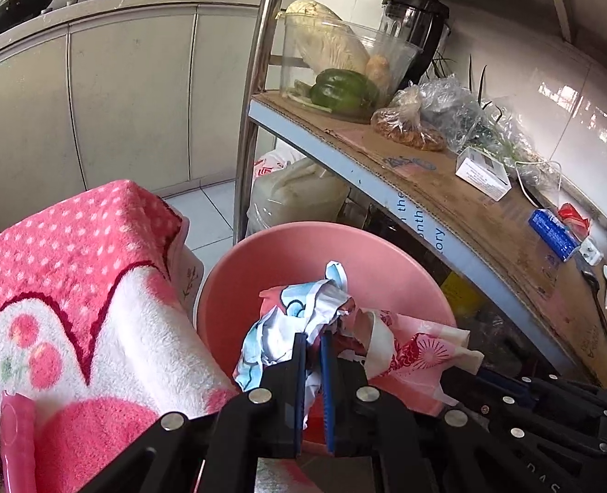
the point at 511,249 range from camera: 22.6 centimeters
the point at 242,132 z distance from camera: 52.3 centimeters
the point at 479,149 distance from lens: 39.1 centimeters
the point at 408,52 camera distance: 35.8 centimeters
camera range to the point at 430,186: 27.9 centimeters
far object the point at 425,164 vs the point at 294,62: the point at 294,62
